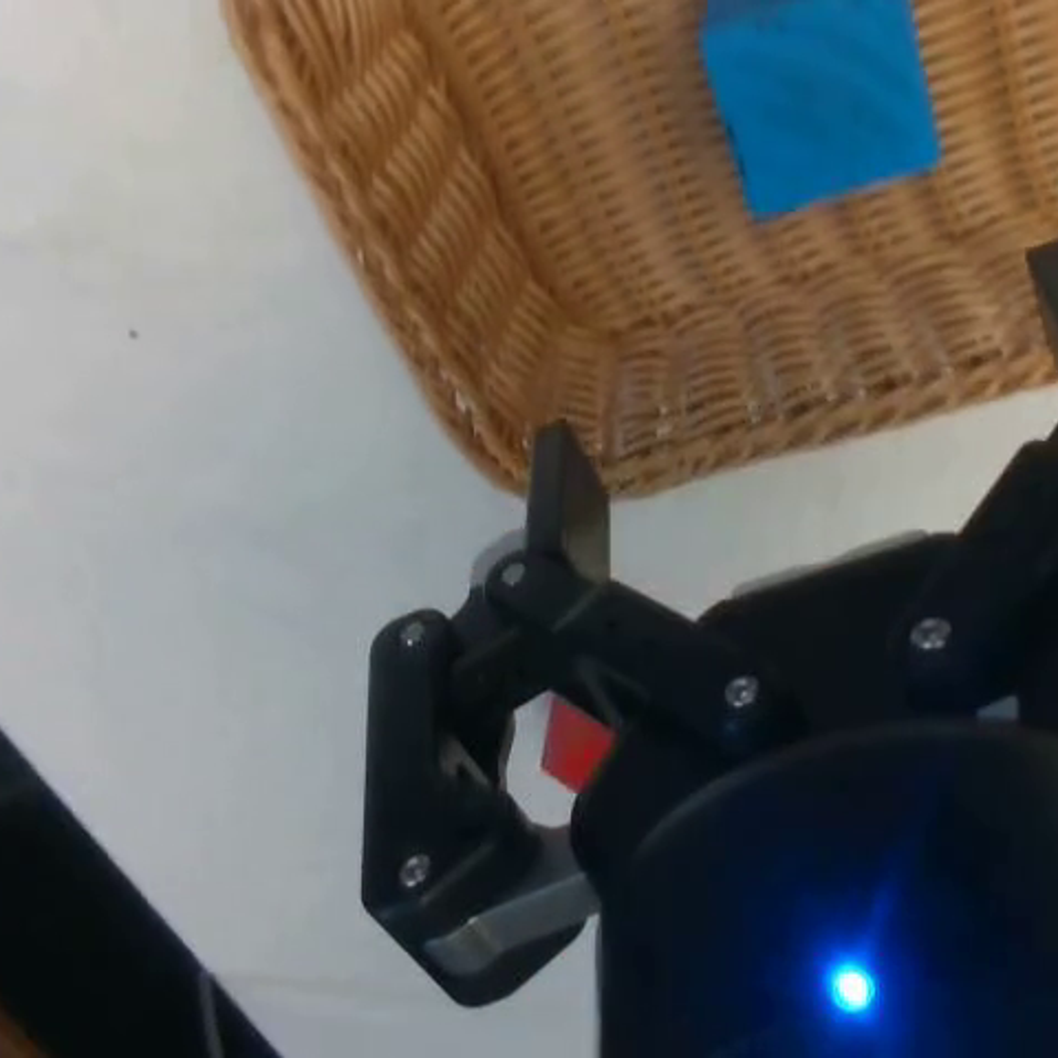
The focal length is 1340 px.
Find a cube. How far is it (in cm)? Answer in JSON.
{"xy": [818, 95], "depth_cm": 31.7}
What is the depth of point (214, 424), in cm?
48.4
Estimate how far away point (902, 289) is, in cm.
39.4
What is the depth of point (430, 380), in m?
0.385
